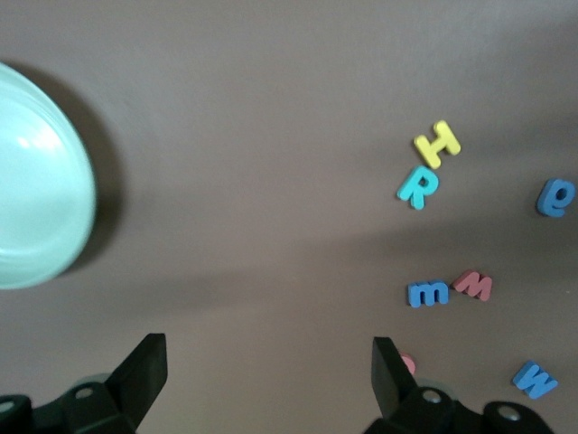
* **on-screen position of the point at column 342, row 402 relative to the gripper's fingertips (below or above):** below
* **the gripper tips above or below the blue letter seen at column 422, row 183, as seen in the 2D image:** below
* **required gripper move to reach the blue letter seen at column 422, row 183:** 13 cm right, 8 cm up, 16 cm forward
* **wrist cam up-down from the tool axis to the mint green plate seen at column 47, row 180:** 9 cm up
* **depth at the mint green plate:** 31 cm
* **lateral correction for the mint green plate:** left
